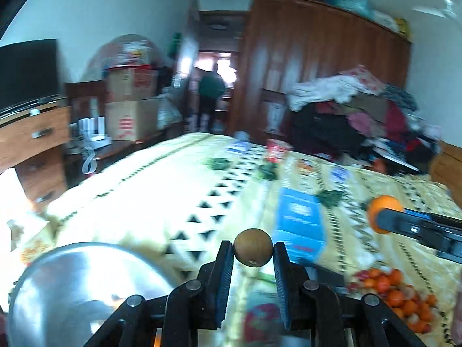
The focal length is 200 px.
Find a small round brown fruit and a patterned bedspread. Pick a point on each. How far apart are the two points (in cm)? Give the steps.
Small round brown fruit: at (253, 247), depth ≈ 11.5 cm
Patterned bedspread: at (151, 195), depth ≈ 55.6 cm
Difference in the image plane ≈ 31.8 cm
Depth difference = 55.6 - 11.5 = 44.1 cm
Straight-line distance = √(difference in the image plane² + depth difference²) = √(31.8² + 44.1²) = 54.4 cm
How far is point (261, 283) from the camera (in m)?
0.34
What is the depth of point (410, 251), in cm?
55.7
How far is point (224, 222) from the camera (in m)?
0.53
